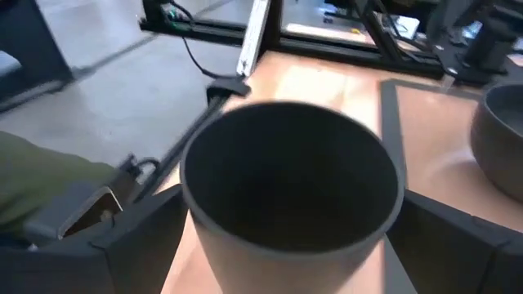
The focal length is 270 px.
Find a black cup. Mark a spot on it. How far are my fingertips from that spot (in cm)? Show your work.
Where the fingertips would meet: pixel (286, 193), depth ≈ 10.9 cm
Black cup: pixel (292, 184), depth ≈ 14.4 cm
Ahead = object depth - fingertip depth = 14.4 - 10.9 = 3.5 cm
Right of the fingertips ≈ 0.7 cm
Down from the fingertips ≈ 0.1 cm
Total distance = √(ahead² + right² + down²) = √(3.5² + 0.7² + 0.1²) = 3.6 cm
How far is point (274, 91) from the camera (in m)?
0.387
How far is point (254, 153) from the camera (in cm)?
13.3
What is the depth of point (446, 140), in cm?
31.7
